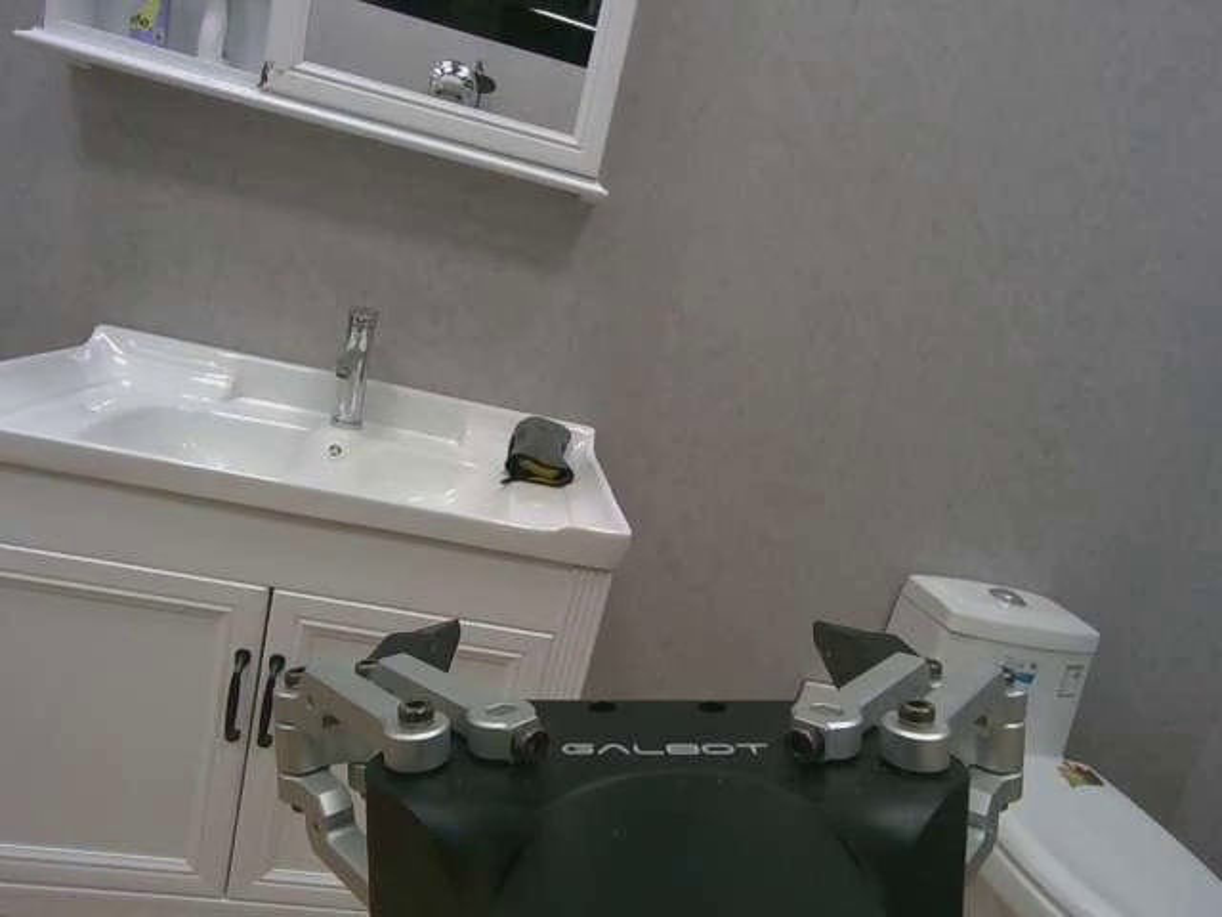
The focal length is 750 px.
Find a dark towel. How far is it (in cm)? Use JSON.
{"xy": [539, 449], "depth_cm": 114.3}
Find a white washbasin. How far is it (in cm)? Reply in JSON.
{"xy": [193, 413], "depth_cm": 109.0}
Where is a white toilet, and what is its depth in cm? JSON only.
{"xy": [991, 629], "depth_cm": 128.8}
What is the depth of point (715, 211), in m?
1.23
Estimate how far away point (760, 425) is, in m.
1.33
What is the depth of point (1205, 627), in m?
1.55
